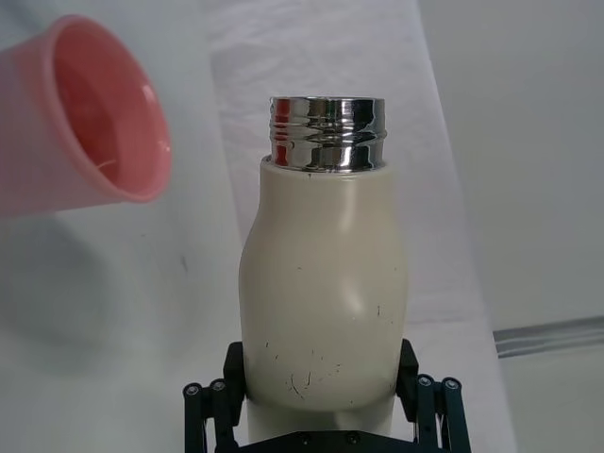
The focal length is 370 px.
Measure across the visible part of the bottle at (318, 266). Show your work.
Actual size ~ 6.0 cm
Opposite edges: (240, 271), (404, 261)
Apparent size = sqrt((404 - 240)**2 + (271 - 261)**2) = 164 px
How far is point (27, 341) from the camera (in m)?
0.17
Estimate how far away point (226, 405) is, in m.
0.14
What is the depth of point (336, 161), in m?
0.12
